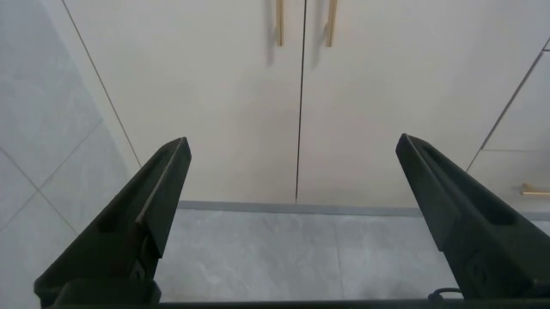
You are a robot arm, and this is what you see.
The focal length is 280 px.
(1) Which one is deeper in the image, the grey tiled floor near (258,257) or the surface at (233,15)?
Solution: grey tiled floor near (258,257)
